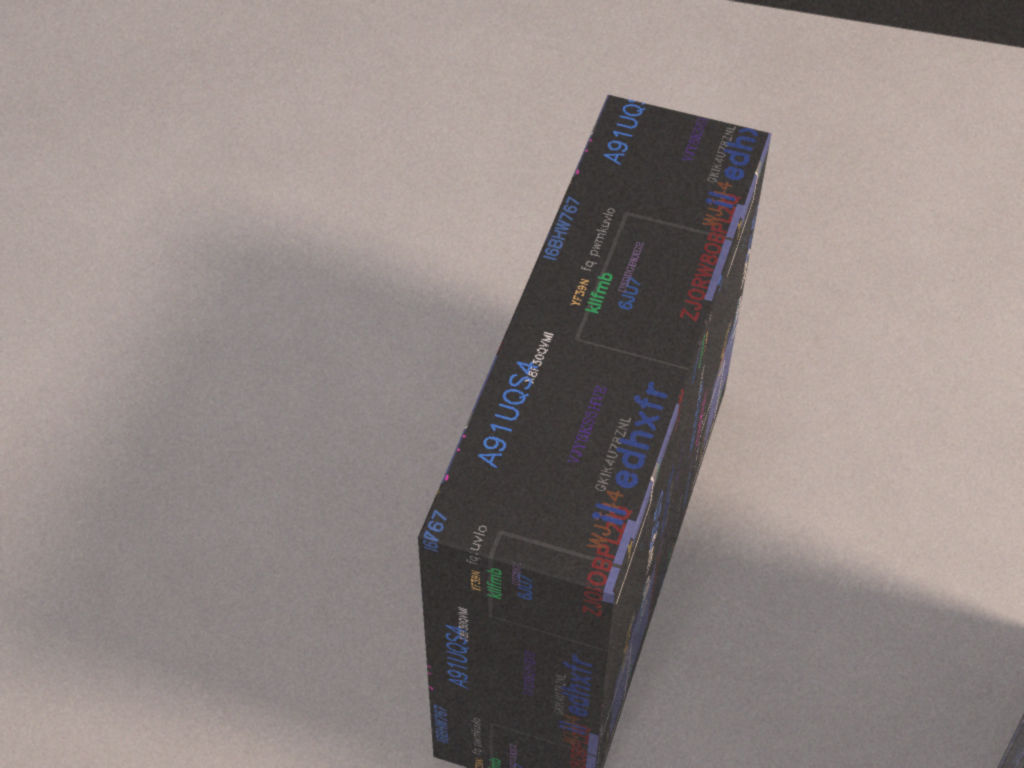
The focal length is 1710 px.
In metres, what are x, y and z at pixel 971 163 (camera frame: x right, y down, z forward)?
(0.216, -0.104, 0.805)

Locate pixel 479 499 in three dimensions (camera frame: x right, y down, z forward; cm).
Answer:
(-1.0, 3.4, 50.8)

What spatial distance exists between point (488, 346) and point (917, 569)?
20.3 cm

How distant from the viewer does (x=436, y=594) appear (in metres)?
0.53

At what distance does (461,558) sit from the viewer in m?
0.50

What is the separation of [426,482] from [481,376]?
5.8cm

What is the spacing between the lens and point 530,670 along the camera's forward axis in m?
0.54

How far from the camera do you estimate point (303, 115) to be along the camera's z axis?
0.82 m

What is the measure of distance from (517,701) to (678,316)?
138mm

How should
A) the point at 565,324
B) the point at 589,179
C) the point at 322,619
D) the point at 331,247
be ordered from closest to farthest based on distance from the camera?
the point at 565,324, the point at 589,179, the point at 322,619, the point at 331,247

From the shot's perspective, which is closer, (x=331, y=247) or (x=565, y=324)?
(x=565, y=324)

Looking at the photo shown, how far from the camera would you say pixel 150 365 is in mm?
731

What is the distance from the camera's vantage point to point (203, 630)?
655 millimetres

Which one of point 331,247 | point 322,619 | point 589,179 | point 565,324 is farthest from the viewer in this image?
point 331,247

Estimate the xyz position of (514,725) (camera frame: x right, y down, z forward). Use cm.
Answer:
(0.1, 11.6, 58.0)

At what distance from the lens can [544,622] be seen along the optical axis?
0.52 m

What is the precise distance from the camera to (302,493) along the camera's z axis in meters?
0.69

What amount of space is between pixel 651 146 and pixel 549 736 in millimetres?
206

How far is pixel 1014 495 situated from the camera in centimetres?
69.5

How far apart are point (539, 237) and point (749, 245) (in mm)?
157

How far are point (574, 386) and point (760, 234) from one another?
271mm

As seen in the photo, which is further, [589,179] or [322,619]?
[322,619]

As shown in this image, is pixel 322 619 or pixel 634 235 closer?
pixel 634 235
